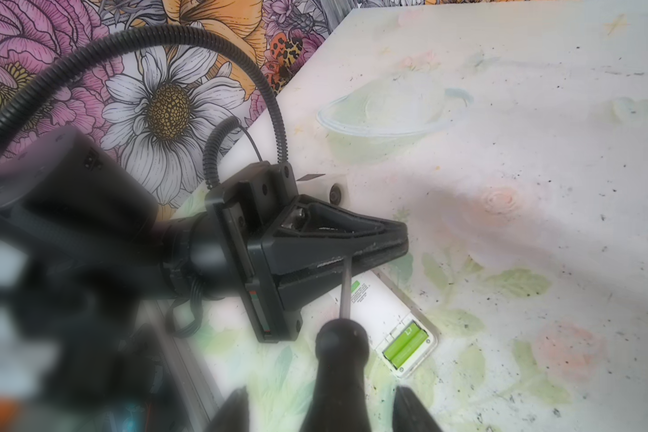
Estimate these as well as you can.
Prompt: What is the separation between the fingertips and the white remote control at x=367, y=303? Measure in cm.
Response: Roughly 24.4 centimetres

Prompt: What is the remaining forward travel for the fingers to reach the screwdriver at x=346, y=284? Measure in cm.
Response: Roughly 6.3 centimetres

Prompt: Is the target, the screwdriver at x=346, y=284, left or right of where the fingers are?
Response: Right

